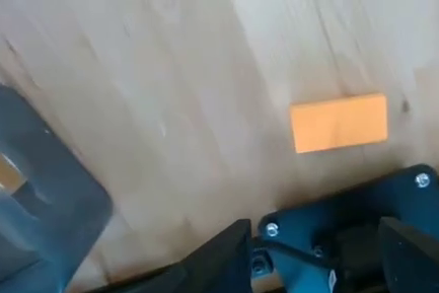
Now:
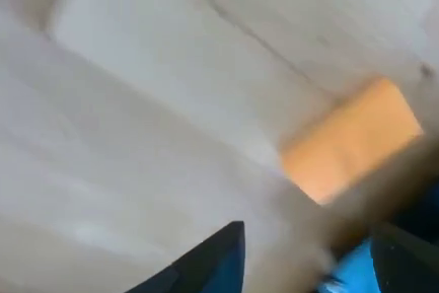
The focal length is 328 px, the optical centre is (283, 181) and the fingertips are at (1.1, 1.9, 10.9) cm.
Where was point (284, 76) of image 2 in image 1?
[324, 55]
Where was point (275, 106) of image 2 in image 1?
[307, 72]
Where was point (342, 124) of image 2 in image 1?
[342, 107]
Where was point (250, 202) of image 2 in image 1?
[250, 131]
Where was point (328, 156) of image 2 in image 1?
[324, 125]
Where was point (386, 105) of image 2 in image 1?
[374, 109]
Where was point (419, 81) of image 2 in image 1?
[398, 111]
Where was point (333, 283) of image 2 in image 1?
[272, 225]
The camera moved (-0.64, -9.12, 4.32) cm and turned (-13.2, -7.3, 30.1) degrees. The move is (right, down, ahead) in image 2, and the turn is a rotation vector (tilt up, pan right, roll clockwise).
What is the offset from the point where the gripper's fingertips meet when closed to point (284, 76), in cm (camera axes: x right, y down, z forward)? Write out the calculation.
Same point in image 1: (324, 55)
Lens distortion: small
Without the rotation = (324, 55) rotated by (13.2, 7.3, -30.1) degrees = (273, -57)
Disparity in y = -57 - 76 = -133 px
Pixels from centre = -57 - 181 = -238 px
Depth = (focal length * move down - pixels from centre * move ahead) / disparity = (328 * (-9.12) - (-238) * 4.32) / (-133) = (-2991.36 - (-1028.16)) / (-133) = -1963.2 / (-133) = 14.8 cm
Right of the camera = (x - centre x) * depth / focal length = (284 - 283) * 14.8 / 328 = 0.0 cm
Down from the camera = (y - centre y) * depth / focal length = (76 - 181) * 14.8 / 328 = -4.7 cm
Offset = (right, down, depth) - fingertips = (0.0, -4.7, 14.8) - (1.1, 1.9, 10.9) = (-1.1, -6.6, 3.9) cm
Would the fingertips close on that exact spot? no
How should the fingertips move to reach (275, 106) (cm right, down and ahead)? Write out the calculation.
Same point in image 1: (307, 72)
Lens distortion: small
Without the rotation = (307, 72) rotated by (13.2, 7.3, -30.1) degrees = (266, -27)
Disparity in y = -27 - 106 = -133 px
Pixels from centre = -27 - 181 = -208 px
Depth = (focal length * move down - pixels from centre * move ahead) / disparity = (328 * (-9.12) - (-208) * 4.32) / (-133) = (-2991.36 - (-898.56)) / (-133) = -2092.8 / (-133) = 15.7 cm
Right of the camera = (x - centre x) * depth / focal length = (275 - 283) * 15.7 / 328 = -0.4 cm
Down from the camera = (y - centre y) * depth / focal length = (106 - 181) * 15.7 / 328 = -3.6 cm
Offset = (right, down, depth) - fingertips = (-0.4, -3.6, 15.7) - (1.1, 1.9, 10.9) = (-1.5, -5.5, 4.8) cm
Would the fingertips close on that exact spot? no
